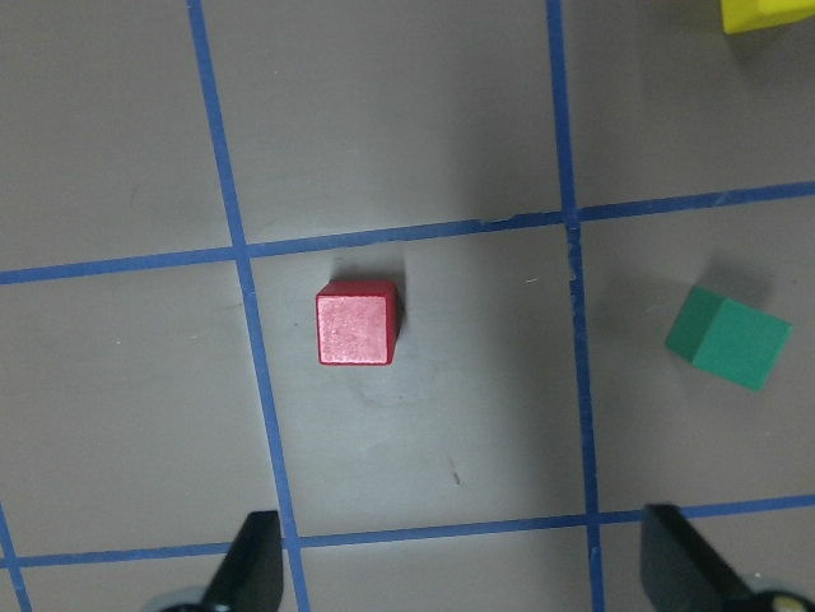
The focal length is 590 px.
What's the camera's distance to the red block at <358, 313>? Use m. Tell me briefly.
Approximately 0.384 m.

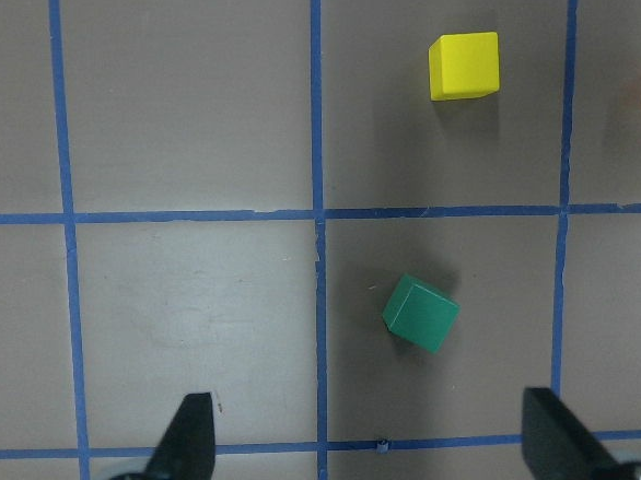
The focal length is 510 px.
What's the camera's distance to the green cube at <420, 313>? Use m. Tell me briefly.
Approximately 0.456 m.

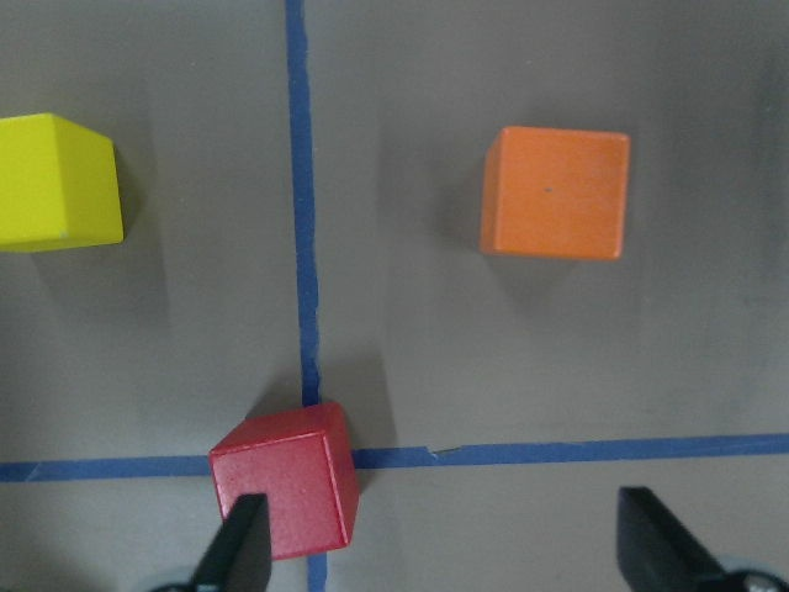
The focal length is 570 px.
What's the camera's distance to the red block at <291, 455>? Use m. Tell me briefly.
Approximately 0.227 m.

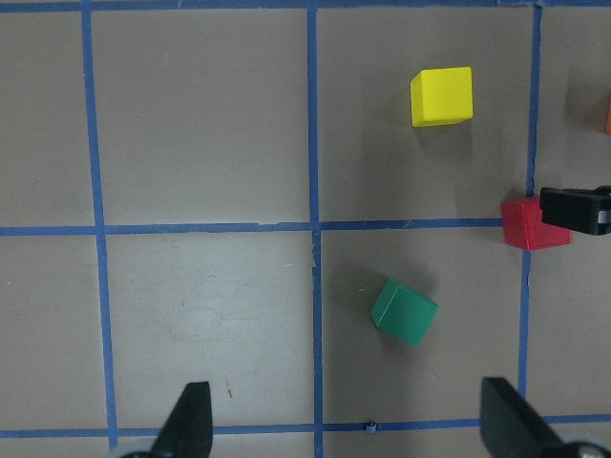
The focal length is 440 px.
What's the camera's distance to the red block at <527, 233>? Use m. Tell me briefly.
Approximately 0.450 m.

